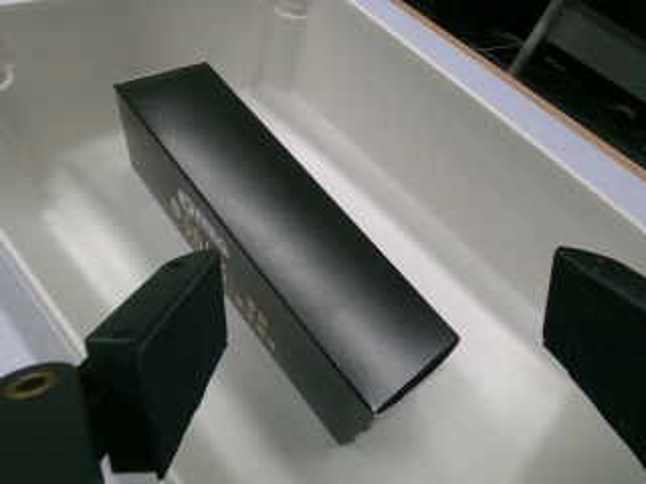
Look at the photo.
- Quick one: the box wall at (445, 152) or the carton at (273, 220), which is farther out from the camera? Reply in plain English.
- Out of the carton at (273, 220) and the box wall at (445, 152), the one further from the camera is the box wall.
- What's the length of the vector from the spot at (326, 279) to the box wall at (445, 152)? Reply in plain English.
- Straight-line distance, the spot at (326, 279) to the box wall at (445, 152): 0.126 m.
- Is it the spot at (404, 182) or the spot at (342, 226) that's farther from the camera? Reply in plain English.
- For the spot at (404, 182) versus the spot at (342, 226), the deeper object is the spot at (404, 182).
